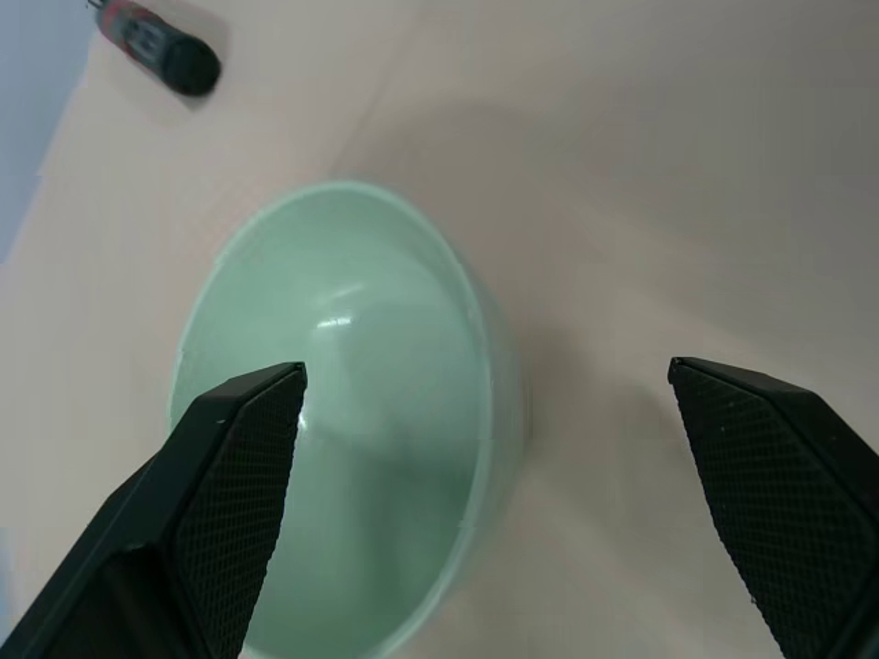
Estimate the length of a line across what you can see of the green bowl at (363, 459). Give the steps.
Physical size ~ 12.2 cm
Edges: (276, 203), (420, 625)
Size in pixels = sqrt((420 - 276)**2 + (625 - 203)**2) = 446 px
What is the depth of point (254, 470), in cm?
7.7
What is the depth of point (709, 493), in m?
0.090
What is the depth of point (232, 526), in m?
0.069
